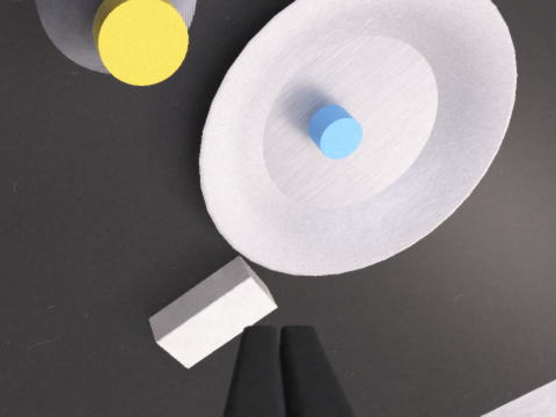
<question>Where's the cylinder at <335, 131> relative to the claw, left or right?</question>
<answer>Right.</answer>
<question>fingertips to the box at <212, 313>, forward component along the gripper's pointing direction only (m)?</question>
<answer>Approximately 0.273 m.</answer>
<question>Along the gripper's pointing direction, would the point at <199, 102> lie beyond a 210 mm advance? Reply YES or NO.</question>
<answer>YES.</answer>
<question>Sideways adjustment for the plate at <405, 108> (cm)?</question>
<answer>12.1 cm to the right.</answer>
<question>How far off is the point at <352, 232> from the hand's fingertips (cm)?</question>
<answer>Approximately 40.3 cm.</answer>
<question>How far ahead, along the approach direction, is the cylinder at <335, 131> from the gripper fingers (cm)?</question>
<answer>Approximately 30.1 cm.</answer>
